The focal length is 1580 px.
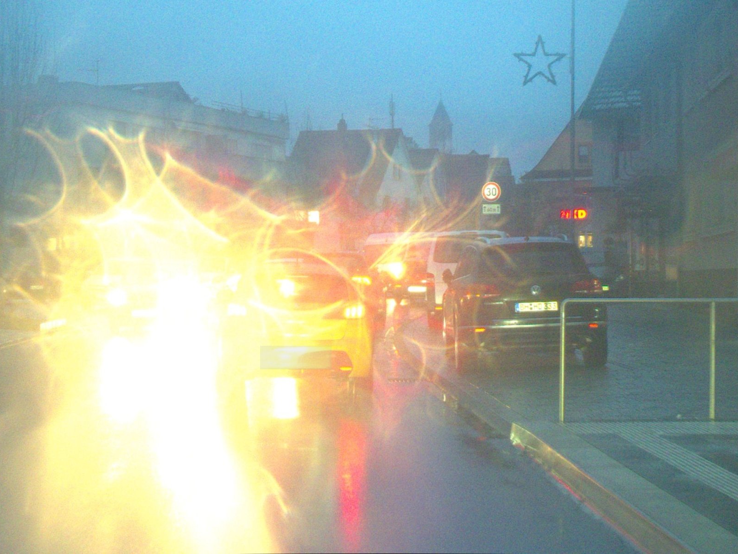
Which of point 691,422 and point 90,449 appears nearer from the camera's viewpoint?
point 90,449

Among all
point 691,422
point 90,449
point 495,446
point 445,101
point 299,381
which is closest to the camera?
point 90,449

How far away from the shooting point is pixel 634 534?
8.70 m

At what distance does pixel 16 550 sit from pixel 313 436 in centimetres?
828

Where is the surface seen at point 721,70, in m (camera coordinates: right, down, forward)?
(7.70, -4.48, 34.55)

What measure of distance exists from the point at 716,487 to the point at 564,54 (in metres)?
30.0

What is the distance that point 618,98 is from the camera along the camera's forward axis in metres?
59.8

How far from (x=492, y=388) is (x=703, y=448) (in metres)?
6.71

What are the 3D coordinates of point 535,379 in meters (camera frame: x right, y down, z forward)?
(2.00, 1.22, 18.97)

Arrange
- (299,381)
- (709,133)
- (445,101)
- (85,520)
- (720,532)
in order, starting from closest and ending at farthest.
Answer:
(720,532), (85,520), (299,381), (709,133), (445,101)

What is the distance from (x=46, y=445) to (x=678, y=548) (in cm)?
641

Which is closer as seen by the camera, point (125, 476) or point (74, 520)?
point (74, 520)

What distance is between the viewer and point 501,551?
8.19m

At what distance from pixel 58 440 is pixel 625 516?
574 centimetres

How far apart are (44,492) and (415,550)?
288 cm

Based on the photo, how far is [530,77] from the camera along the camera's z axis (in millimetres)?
47504

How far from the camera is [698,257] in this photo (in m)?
38.1

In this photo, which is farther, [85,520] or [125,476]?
[125,476]

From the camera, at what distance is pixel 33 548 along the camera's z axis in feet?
26.8

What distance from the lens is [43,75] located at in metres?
33.6

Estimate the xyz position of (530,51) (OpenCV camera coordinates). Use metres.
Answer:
(4.84, -6.71, 47.35)

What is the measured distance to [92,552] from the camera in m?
8.06

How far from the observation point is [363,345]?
16.4 m
